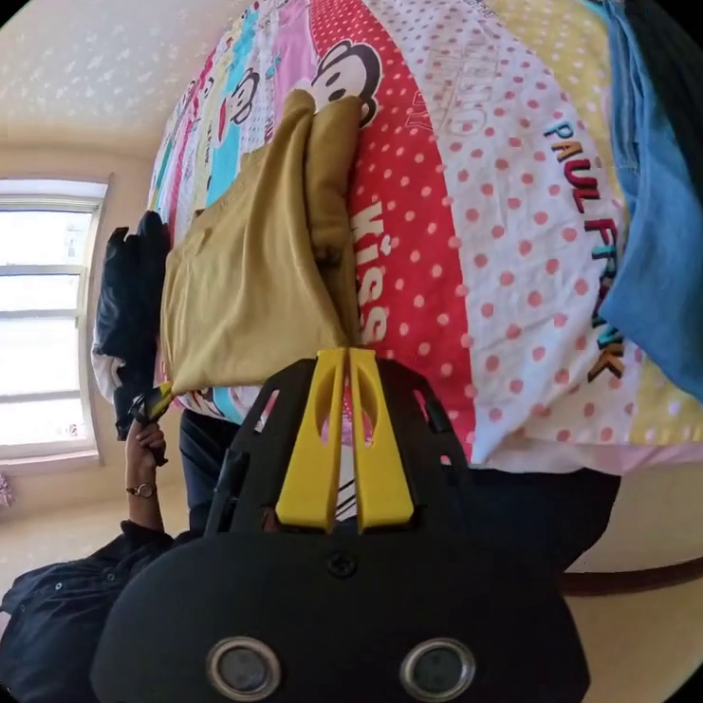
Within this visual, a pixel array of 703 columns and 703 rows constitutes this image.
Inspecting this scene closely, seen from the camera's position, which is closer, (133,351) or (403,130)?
(403,130)

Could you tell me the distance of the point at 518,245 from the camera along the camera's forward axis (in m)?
0.128

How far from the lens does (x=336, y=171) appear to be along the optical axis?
0.188 meters

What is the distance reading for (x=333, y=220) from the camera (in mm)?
190

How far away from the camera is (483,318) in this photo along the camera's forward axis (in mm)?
141

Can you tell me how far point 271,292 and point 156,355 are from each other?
2.224 feet

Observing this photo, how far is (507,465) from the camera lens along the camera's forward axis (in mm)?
154

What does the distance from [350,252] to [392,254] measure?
0.036 m

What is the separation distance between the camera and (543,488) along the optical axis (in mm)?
156

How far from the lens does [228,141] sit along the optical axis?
398mm

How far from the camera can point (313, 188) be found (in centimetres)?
18.7

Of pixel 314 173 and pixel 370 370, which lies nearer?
pixel 370 370

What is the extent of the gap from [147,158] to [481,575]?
226.5 cm

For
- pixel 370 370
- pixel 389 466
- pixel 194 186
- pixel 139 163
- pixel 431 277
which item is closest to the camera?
pixel 389 466

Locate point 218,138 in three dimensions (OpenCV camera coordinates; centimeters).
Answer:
(-28.1, -46.1, 42.6)

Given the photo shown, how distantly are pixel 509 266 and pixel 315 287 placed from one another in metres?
0.126

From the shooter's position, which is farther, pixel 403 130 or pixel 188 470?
pixel 188 470

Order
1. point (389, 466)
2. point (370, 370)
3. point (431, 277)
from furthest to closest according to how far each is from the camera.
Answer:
point (431, 277) → point (370, 370) → point (389, 466)

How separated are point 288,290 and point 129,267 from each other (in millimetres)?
622

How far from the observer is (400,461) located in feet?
0.235

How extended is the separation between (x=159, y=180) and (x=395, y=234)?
124.3 cm

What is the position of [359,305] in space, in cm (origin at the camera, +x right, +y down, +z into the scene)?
(0.6, -3.4, 19.6)

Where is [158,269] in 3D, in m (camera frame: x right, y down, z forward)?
(-0.491, -0.212, 0.561)
